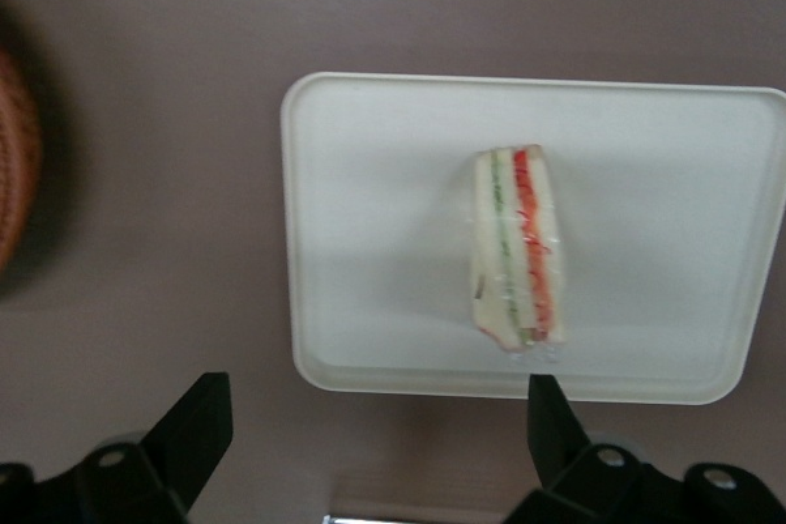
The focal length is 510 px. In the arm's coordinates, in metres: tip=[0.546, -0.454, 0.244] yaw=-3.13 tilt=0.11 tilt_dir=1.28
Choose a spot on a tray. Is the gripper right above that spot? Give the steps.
Tray: at (377, 237)
Going straight down, the gripper lands at: (413, 200)
Offset right in the image ≈ -0.029 m
Offset up in the image ≈ -0.031 m
Image right, in the arm's axes = (cos(yaw), sin(yaw)) = (cos(-3.13), sin(-3.13)) = (-1.000, -0.012)
Image up, in the arm's axes = (-sin(yaw), cos(yaw)) = (0.012, -1.000)
Move = offset right · image right + offset up · image up = -0.029 · (-1.000, -0.012) + (-0.031) · (0.012, -1.000) = (0.029, 0.031) m
Target = tip + move = (0.546, -0.454) + (0.029, 0.031) = (0.575, -0.423) m
Length of the move = √(0.029² + 0.031²) = 0.042 m
Lined up (within 0.02 m)? 0.042 ≥ 0.02, so no
